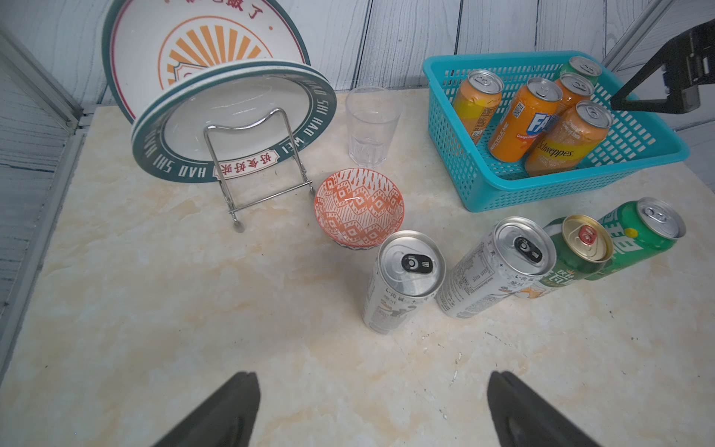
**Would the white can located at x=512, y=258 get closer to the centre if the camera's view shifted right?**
Yes.

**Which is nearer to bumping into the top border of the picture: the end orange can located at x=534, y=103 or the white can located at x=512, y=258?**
The end orange can.

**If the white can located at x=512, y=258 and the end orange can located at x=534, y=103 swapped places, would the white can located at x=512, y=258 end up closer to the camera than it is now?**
No.

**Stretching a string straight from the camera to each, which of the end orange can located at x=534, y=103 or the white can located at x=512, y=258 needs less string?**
The white can.

